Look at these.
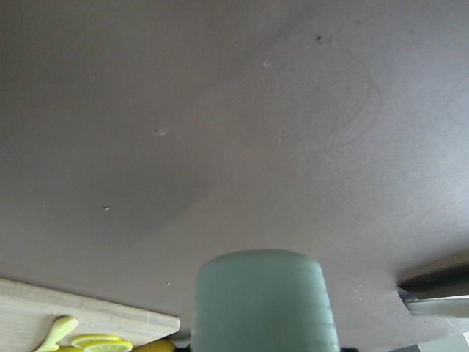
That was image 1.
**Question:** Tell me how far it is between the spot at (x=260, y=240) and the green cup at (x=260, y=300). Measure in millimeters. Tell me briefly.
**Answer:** ~167 mm

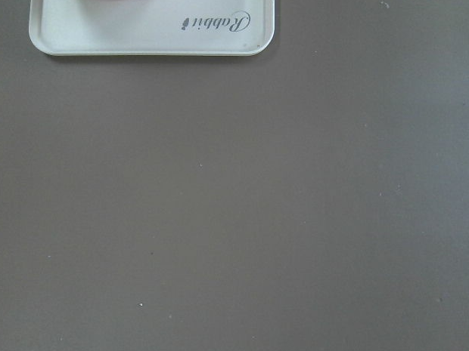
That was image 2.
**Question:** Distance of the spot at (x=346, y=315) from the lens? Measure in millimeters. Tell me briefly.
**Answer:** It's about 417 mm away.

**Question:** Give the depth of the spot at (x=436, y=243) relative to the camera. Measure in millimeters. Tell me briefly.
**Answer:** Approximately 426 mm.

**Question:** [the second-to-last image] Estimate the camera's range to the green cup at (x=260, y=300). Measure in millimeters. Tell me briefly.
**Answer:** Roughly 128 mm.

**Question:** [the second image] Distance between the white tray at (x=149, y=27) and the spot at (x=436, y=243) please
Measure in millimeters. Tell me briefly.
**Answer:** It comes to 443 mm.

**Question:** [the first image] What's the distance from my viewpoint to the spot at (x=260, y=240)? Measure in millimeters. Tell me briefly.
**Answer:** Approximately 295 mm.

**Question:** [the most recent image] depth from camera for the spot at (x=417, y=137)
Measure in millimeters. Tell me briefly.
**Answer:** The spot at (x=417, y=137) sits about 438 mm away.

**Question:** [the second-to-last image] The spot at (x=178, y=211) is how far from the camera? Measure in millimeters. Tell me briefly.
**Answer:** Its depth is about 248 mm.

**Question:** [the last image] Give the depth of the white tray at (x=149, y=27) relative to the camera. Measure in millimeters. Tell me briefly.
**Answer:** The camera is 445 mm from the white tray at (x=149, y=27).

